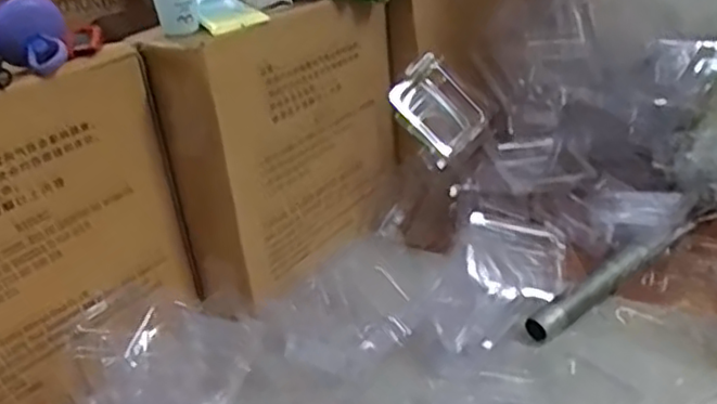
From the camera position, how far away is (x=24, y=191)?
0.56 m

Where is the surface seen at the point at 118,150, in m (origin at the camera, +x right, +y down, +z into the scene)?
(-0.207, -0.045, 0.620)

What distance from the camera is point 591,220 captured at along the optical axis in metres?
0.75

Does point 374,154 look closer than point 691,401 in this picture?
No

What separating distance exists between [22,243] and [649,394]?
1.636 ft

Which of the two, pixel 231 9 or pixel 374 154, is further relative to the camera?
pixel 374 154

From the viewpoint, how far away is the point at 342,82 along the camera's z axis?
77.1 centimetres

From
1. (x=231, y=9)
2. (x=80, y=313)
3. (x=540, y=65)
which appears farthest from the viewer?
(x=540, y=65)

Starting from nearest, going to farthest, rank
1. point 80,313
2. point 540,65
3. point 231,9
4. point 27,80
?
point 27,80 → point 80,313 → point 231,9 → point 540,65

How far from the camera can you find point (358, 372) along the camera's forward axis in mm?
595

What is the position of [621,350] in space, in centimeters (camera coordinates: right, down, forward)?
(21.7, 12.3, 61.9)

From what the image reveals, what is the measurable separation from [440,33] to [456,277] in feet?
1.07

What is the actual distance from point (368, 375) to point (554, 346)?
0.531 ft

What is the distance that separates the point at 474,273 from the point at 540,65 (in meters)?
0.28

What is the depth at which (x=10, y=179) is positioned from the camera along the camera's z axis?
1.781ft

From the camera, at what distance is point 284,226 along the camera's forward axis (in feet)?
2.38

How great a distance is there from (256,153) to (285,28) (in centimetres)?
11.9

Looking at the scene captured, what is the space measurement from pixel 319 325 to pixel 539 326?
0.19 meters

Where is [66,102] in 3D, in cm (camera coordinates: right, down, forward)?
(-23.4, -8.0, 57.4)

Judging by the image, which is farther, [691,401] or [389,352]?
[389,352]

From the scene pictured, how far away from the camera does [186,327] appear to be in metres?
0.57

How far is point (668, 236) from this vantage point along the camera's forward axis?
69.1 centimetres

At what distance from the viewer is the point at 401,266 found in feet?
2.34
